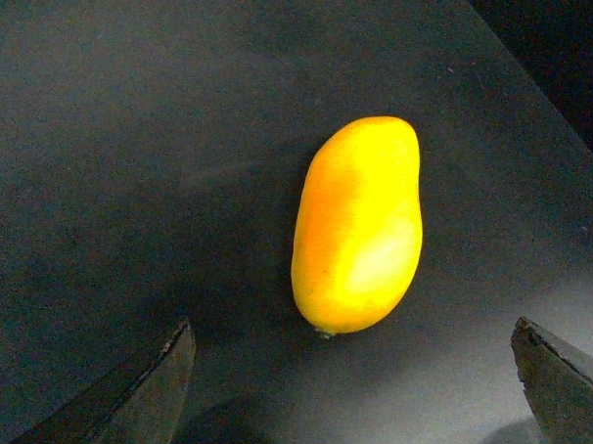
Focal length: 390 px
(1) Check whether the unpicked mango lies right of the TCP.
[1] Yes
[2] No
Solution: [1]
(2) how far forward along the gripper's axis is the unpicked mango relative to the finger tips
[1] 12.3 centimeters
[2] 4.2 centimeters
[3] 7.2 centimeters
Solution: [3]
